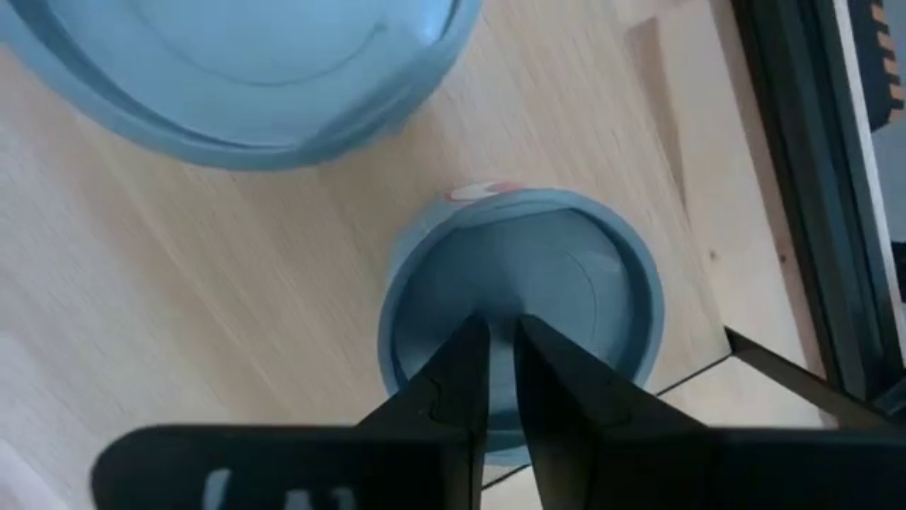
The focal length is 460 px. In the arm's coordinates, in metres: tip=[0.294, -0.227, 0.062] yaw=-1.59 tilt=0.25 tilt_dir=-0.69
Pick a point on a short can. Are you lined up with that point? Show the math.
Short can: pixel (524, 303)
Going straight down, the gripper lands at: (478, 304)
Error right in the picture ≈ 0.006 m
Error up in the picture ≈ 0.007 m
Picture right, in the arm's axes = (cos(yaw), sin(yaw)) = (cos(-1.59), sin(-1.59)) = (-0.019, -1.000)
Picture up, in the arm's axes = (-sin(yaw), cos(yaw)) = (1.000, -0.019)
Move = error right * picture right + error up * picture up = 0.006 * (-0.019, -1.000) + 0.007 * (1.000, -0.019) = (0.007, -0.006) m
New position = tip + move = (0.294, -0.227) + (0.007, -0.006) = (0.301, -0.233) m
Length of the move = sqrt(0.007^2 + (-0.006)^2) = 0.009 m
Lined up (within 0.02 m)? 0.009 < 0.02, so yes
